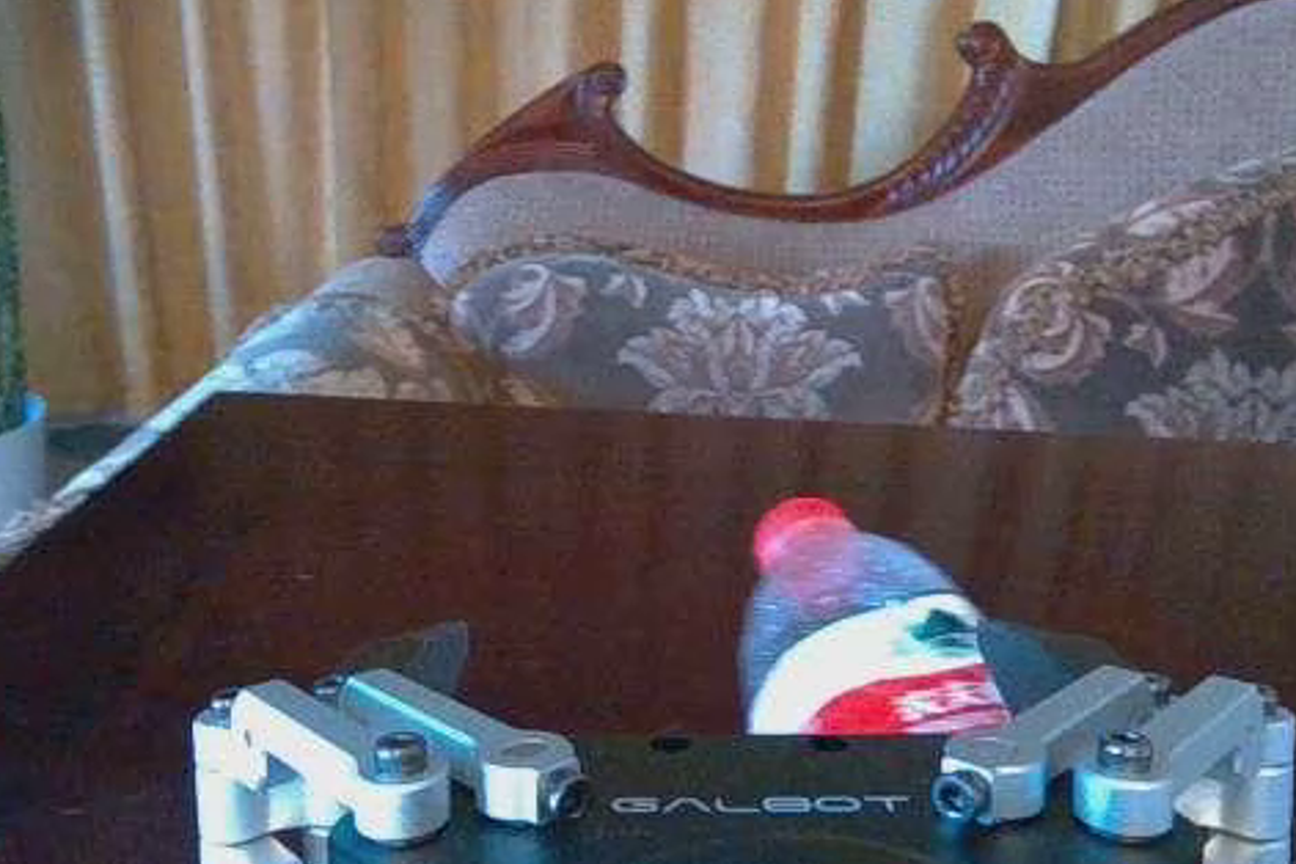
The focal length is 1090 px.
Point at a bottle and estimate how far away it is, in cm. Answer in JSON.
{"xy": [859, 645], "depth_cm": 25.8}
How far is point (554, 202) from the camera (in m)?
1.589
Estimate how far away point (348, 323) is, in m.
1.356
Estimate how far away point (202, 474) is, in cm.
45.7
